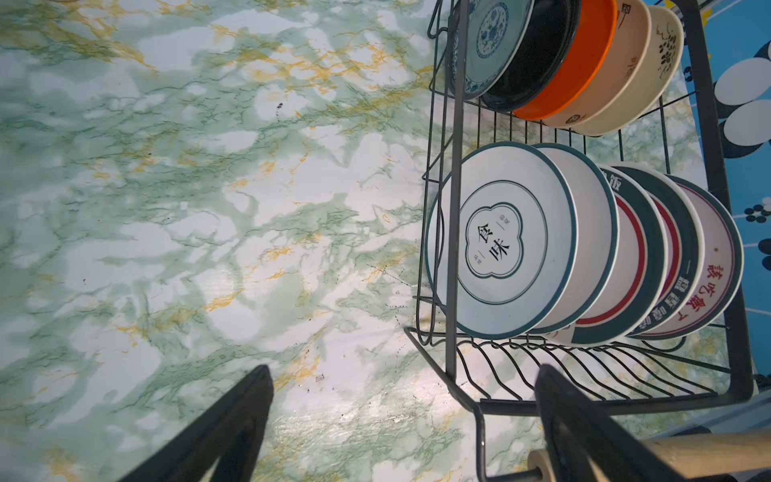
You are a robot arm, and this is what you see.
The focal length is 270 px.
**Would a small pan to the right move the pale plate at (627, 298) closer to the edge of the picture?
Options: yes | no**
no

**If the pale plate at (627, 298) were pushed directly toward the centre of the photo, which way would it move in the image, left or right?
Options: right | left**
left

